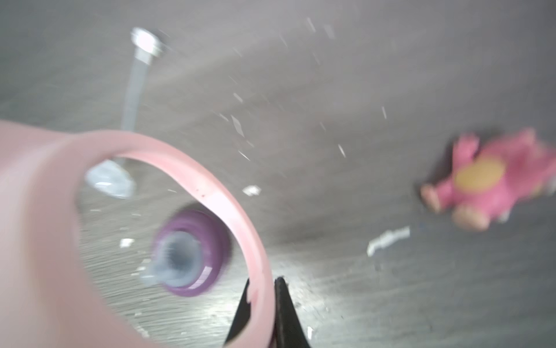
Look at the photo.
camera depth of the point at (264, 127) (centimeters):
16.9
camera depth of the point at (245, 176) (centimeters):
16.9
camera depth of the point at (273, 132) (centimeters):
16.7
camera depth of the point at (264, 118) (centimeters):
16.9
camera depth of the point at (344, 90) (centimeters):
15.6
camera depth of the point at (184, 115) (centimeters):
18.6
